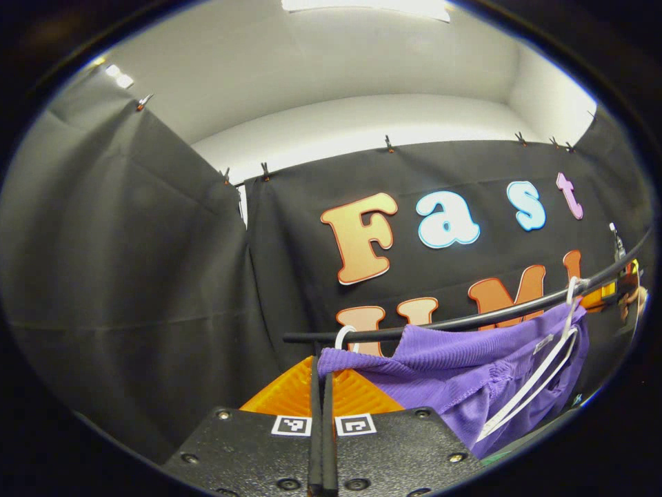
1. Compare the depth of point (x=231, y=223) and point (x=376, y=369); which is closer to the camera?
point (x=376, y=369)
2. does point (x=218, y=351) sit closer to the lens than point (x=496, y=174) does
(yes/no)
yes
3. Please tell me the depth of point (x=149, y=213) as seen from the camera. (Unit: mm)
372 mm
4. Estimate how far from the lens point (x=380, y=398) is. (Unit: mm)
79 mm
